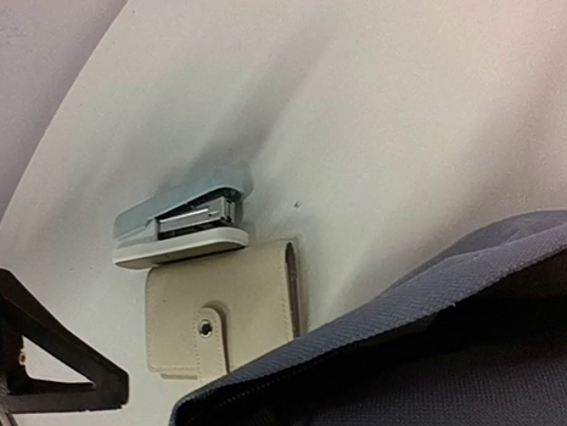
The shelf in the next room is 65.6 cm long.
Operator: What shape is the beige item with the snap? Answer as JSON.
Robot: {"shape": "rectangular"}
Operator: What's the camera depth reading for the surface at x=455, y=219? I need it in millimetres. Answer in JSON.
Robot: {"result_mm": 212}
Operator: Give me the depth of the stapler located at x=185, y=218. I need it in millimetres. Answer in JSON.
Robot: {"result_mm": 264}
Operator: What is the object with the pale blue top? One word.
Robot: Stapler
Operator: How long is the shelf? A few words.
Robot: 65.6 cm long
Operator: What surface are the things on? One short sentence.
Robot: They are on a plain white surface.
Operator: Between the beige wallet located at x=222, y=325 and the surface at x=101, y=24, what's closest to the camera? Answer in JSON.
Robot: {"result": "beige wallet located at x=222, y=325"}
